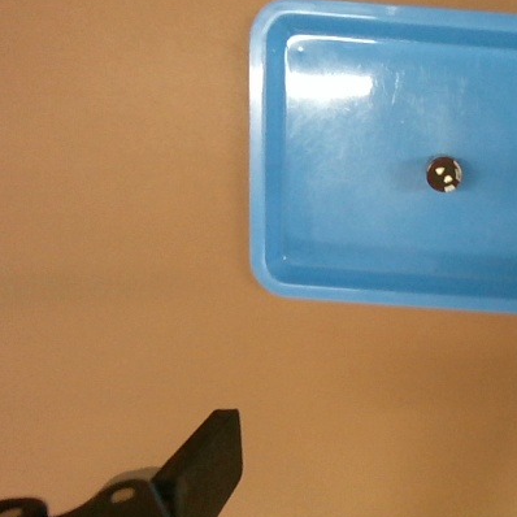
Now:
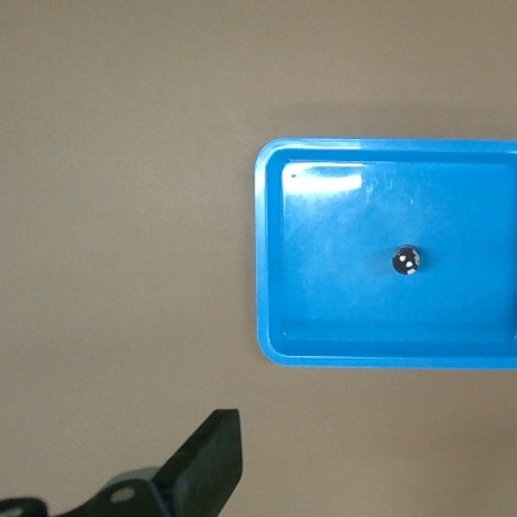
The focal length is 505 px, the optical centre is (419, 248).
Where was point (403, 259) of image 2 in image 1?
[440, 172]
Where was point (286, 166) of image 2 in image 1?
[291, 40]
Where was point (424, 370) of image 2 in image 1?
[452, 310]
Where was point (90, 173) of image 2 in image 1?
[27, 33]
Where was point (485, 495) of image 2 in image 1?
[511, 453]
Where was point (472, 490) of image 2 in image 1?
[497, 447]
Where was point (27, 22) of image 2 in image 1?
out of view
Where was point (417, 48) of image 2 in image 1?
out of view
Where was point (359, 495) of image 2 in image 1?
[366, 446]
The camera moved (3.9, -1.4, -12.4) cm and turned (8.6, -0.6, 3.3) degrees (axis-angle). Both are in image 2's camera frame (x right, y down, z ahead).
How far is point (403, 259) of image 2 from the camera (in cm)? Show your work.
Match in image 1: (440, 172)
Lens distortion: small
With the camera's turn undone = (440, 172) rotated by (-8.6, 0.6, -3.3) degrees = (443, 247)
Shift in x = 443 - 403 = 40 px
Pixels from centre = 443 - 419 = 24 px
Depth = (focal length · move right - pixels from centre · move ahead) / shift = (505 · 3.9 - 24 · (-12.4)) / 40 = (1969.5 - (-297.6)) / 40 = 2267.1 / 40 = 56.7 cm
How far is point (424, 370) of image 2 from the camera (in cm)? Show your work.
Match in image 1: (452, 310)
Lens distortion: small
With the camera's turn undone = (452, 310) rotated by (-8.6, 0.6, -3.3) degrees = (464, 387)
Shift in x = 464 - 424 = 40 px
Pixels from centre = 464 - 419 = 45 px
Depth = (focal length · move right - pixels from centre · move ahead) / shift = (505 · 3.9 - 45 · (-12.4)) / 40 = (1969.5 - (-558)) / 40 = 2527.5 / 40 = 63.2 cm
